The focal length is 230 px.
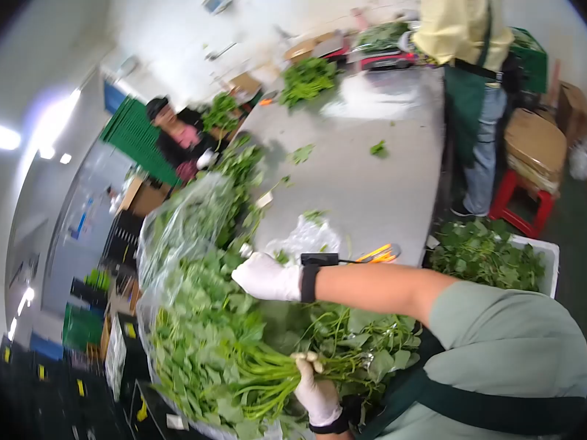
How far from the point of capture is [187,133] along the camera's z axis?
1348mm

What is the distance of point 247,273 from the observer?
1.264 feet

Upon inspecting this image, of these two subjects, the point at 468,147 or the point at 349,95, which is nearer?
the point at 468,147

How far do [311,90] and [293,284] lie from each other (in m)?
1.08

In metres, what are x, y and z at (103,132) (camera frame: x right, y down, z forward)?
(-1.910, -0.858, 1.524)

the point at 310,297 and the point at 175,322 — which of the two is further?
the point at 175,322

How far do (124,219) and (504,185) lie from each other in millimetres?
3189

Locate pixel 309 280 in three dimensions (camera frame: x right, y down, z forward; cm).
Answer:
(2.4, 9.4, 34.0)

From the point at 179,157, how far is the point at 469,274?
172.7cm

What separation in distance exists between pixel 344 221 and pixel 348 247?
8.3 cm

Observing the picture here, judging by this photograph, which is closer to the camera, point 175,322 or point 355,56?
point 175,322

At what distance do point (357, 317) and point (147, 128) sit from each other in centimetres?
259.3

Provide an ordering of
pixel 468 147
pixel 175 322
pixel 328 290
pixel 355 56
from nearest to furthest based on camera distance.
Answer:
pixel 328 290 → pixel 175 322 → pixel 468 147 → pixel 355 56

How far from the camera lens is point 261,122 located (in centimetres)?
131.5

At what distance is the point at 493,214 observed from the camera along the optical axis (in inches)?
38.53

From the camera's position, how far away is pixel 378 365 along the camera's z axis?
1.273 ft

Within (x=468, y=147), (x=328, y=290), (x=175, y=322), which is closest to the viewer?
(x=328, y=290)

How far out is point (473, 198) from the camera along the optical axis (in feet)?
3.20

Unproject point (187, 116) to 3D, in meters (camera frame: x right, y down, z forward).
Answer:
(-0.777, -0.745, 1.384)

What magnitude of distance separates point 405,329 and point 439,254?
56.7cm

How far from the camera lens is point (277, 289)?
14.05 inches

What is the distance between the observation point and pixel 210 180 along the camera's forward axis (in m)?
0.96

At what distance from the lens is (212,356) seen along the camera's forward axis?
1.516ft
